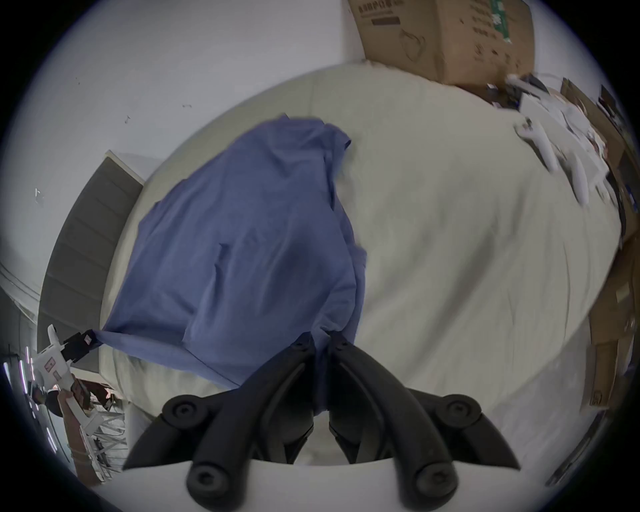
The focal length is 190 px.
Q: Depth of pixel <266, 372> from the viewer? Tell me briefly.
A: Pixel <266, 372> sits about 0.067 m away.
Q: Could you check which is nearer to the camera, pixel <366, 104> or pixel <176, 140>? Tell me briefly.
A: The closer one is pixel <366, 104>.
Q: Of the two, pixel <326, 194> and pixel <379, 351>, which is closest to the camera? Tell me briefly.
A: pixel <379, 351>
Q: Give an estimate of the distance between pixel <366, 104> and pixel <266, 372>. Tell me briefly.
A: Around 0.449 m.
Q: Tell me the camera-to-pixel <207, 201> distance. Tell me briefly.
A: Looks like 0.279 m.
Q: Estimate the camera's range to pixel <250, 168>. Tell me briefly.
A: It's roughly 0.270 m from the lens.
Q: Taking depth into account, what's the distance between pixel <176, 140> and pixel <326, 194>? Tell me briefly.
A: That's roughly 1.119 m.
